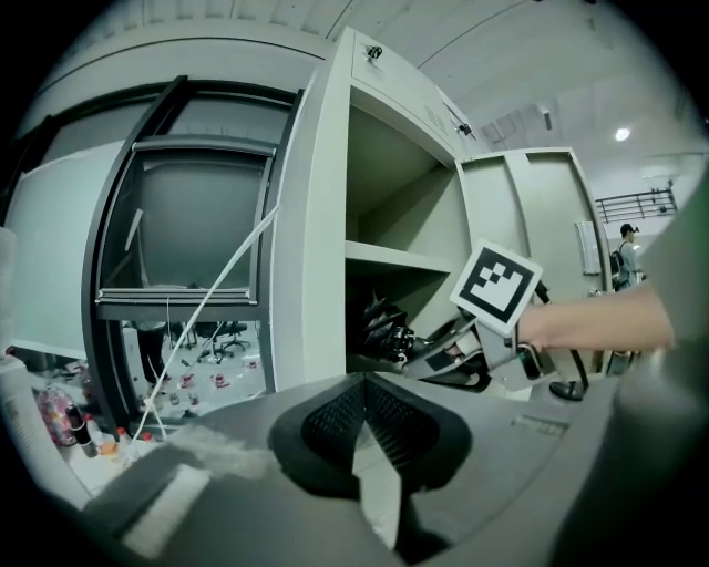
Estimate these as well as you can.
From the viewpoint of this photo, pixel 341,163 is 11.9 centimeters away.
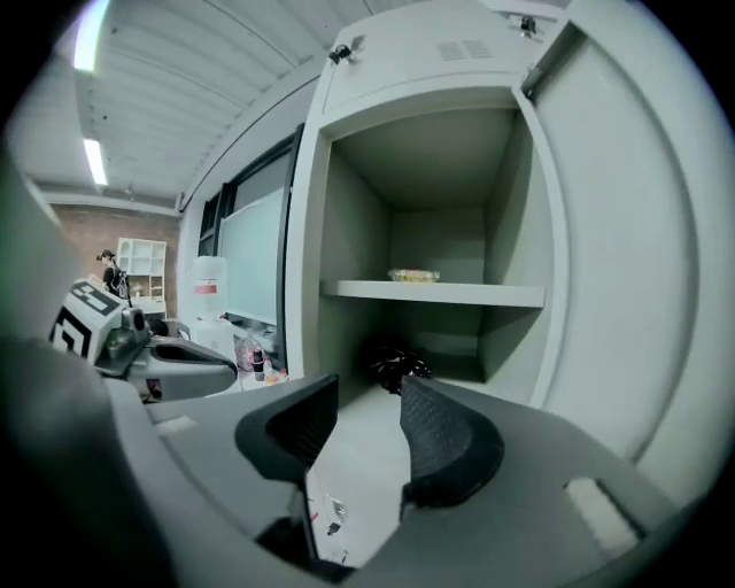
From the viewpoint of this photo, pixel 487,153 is 20.5 centimeters away.
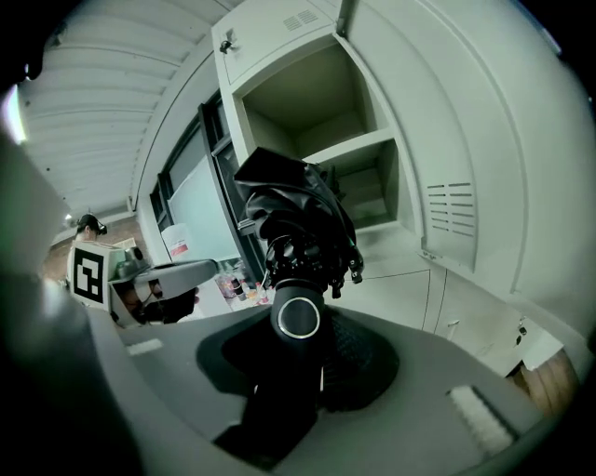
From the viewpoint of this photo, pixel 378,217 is 49.3 centimeters away.
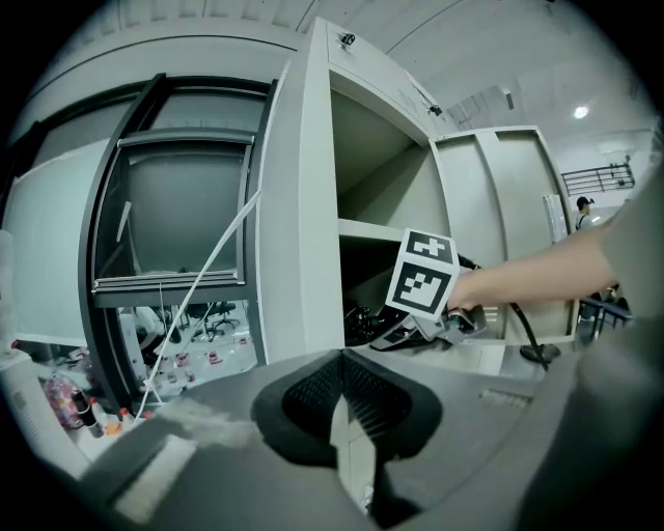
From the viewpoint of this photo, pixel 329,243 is 10.7 centimeters away.
